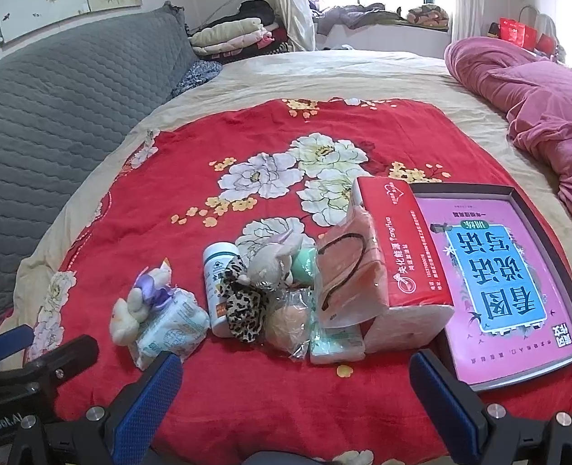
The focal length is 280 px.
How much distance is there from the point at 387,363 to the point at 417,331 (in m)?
0.044

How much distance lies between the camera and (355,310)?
8.53 inches

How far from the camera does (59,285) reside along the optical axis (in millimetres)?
383

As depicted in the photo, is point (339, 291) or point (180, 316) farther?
point (180, 316)

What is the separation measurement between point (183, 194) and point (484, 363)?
540mm

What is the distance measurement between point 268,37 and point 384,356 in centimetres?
206.0

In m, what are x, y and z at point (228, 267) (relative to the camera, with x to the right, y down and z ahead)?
(-0.061, 0.036, 0.290)

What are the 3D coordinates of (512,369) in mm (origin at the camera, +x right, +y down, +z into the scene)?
(244, 136, 196)

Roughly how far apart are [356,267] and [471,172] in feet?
1.333

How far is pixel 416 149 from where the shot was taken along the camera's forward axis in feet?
1.685

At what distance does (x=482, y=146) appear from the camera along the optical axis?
533mm

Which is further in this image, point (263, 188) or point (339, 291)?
point (263, 188)

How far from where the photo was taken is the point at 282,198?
17.45 inches

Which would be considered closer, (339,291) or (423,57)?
(339,291)

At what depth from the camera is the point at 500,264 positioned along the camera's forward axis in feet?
0.953

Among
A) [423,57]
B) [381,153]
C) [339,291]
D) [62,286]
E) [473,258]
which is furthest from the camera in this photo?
[423,57]

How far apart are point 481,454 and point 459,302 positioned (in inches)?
10.68

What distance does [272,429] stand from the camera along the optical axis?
8.06 inches

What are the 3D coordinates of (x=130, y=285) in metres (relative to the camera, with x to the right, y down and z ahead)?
(-0.228, 0.069, 0.357)

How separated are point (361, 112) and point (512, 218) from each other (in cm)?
44.1

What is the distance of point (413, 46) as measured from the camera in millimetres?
2179

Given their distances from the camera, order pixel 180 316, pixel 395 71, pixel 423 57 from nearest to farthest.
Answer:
1. pixel 180 316
2. pixel 395 71
3. pixel 423 57

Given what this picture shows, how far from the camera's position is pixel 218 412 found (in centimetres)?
22.2
